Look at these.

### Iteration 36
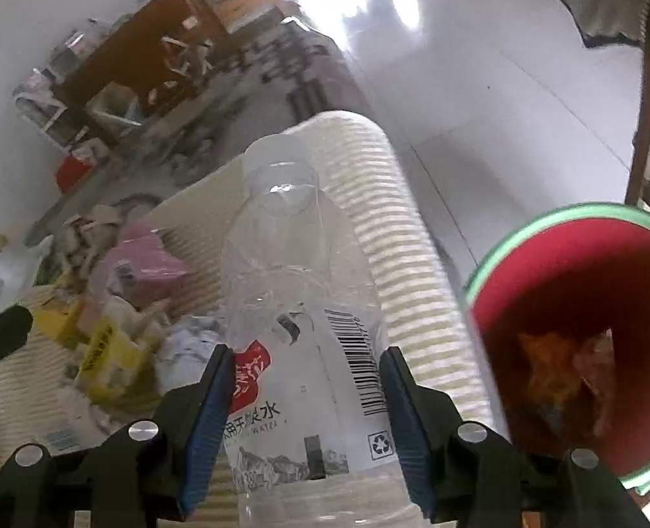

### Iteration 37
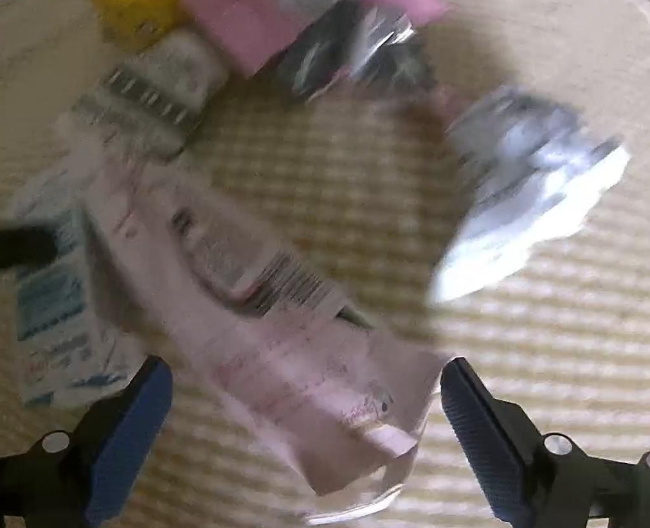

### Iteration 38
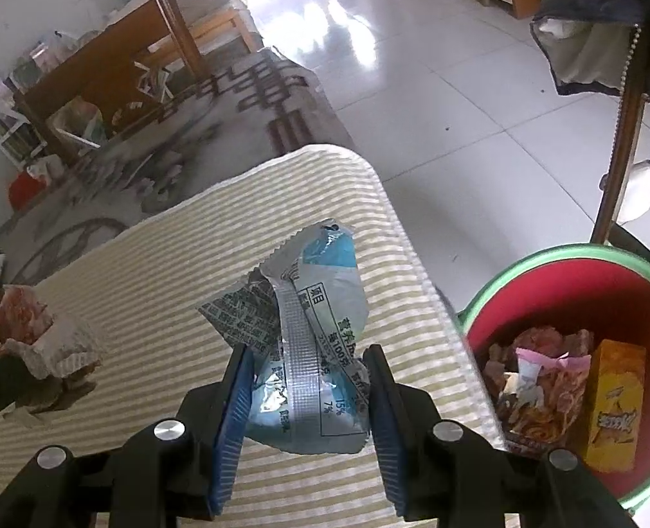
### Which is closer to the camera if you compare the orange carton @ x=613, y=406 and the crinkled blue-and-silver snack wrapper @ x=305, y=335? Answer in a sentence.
Between the orange carton @ x=613, y=406 and the crinkled blue-and-silver snack wrapper @ x=305, y=335, the lens is nearest to the crinkled blue-and-silver snack wrapper.

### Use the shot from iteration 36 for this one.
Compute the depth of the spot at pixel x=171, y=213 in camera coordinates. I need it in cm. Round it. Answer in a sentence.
In camera coordinates, the spot at pixel x=171, y=213 has a depth of 46 cm.

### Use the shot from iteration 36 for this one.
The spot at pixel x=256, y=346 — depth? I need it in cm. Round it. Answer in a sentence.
The distance from the camera to the spot at pixel x=256, y=346 is 12 cm.

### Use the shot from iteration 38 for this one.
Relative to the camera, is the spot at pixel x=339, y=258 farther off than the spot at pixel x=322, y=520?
No

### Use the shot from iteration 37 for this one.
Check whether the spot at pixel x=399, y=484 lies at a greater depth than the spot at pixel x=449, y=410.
Yes

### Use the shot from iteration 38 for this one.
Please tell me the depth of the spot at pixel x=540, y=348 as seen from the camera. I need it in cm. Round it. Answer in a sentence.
Relative to the camera, the spot at pixel x=540, y=348 sits at a depth of 37 cm.

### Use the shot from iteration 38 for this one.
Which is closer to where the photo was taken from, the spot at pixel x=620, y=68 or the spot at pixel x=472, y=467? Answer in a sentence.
Checking the spot at pixel x=620, y=68 against the spot at pixel x=472, y=467, the one with less depth is the spot at pixel x=472, y=467.

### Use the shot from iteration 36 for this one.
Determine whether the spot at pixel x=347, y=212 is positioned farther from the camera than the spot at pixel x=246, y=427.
Yes

